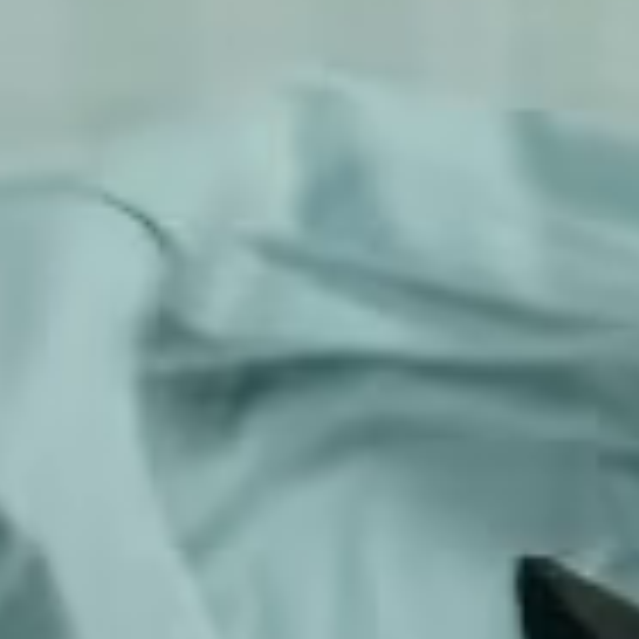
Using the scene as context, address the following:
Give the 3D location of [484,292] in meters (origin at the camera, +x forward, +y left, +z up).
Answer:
(0.488, -0.048, 0.008)

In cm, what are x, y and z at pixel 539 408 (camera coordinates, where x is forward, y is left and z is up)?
(49.9, -6.6, -2.7)

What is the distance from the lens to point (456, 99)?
484 mm

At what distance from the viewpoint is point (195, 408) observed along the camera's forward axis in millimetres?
427

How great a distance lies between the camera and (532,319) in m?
0.499

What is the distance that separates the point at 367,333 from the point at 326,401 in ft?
0.079

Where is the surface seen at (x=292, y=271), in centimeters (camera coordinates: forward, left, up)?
(44.7, 0.7, 1.3)

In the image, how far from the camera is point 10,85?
1.309 feet

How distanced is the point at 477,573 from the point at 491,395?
0.052m

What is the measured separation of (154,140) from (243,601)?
0.123 metres

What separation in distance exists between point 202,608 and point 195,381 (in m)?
0.059

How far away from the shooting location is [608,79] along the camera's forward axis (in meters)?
0.521

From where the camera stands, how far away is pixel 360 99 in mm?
463

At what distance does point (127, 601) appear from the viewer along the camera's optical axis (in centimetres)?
41.2

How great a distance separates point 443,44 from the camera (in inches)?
18.96

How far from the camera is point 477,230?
19.19 inches

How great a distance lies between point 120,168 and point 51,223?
25 mm

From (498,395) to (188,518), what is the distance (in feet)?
0.368
